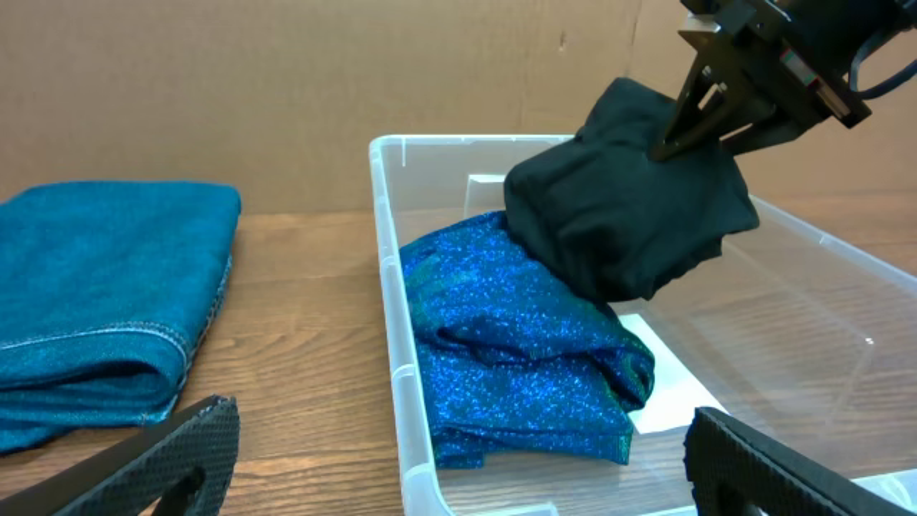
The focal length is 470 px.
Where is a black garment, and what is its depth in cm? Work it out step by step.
Pixel: (622, 217)
Endpoints: (551, 269), (686, 153)
Size in the image = √((686 − 551)² + (269 − 153)²) = 178 px
Physical size ≈ 11.7 cm
Distance = focal length × physical size ÷ size in the image = 470 × 11.7 ÷ 178 = 30.9 cm
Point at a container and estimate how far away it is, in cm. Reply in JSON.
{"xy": [778, 331], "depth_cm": 32.8}
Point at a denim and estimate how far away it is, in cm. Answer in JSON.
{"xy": [116, 260], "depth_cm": 36.8}
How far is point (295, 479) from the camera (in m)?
0.27
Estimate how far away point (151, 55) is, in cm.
48.0
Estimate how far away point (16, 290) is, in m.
0.34
